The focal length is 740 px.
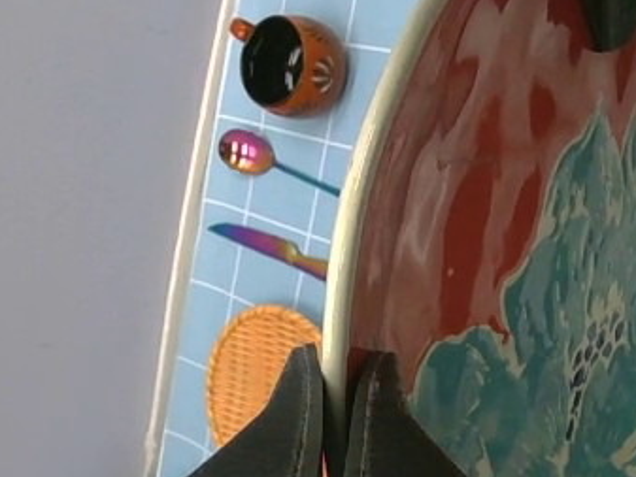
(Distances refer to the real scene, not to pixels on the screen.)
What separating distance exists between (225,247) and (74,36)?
227mm

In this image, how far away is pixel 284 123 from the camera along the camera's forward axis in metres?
0.674

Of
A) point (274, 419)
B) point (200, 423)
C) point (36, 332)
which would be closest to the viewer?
point (274, 419)

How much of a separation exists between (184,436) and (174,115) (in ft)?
1.067

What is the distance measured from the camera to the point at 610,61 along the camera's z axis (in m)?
0.193

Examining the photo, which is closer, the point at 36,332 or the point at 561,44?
the point at 561,44

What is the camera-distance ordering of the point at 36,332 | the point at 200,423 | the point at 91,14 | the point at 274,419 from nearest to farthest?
the point at 274,419, the point at 91,14, the point at 36,332, the point at 200,423

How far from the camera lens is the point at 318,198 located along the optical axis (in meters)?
0.648

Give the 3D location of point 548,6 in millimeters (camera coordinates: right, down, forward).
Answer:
(51, -51, 161)

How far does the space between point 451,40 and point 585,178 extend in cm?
8.3

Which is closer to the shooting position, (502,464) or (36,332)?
(502,464)

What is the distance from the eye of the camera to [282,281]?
676 mm

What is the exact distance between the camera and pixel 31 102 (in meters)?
0.634

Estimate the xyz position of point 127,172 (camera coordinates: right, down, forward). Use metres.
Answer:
(-0.180, -0.062, 0.722)

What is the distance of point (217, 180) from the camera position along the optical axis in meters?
0.733

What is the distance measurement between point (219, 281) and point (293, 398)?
62.7 cm

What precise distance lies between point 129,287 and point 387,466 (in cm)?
70.6

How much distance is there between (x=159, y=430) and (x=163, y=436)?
12 mm

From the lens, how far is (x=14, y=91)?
2.036 ft

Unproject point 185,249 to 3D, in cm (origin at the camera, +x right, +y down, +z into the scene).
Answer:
(-13.5, 1.2, 77.7)

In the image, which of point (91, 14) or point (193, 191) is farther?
point (193, 191)

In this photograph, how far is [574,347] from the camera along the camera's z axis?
21.0cm

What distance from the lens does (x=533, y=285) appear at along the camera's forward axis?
0.611 ft
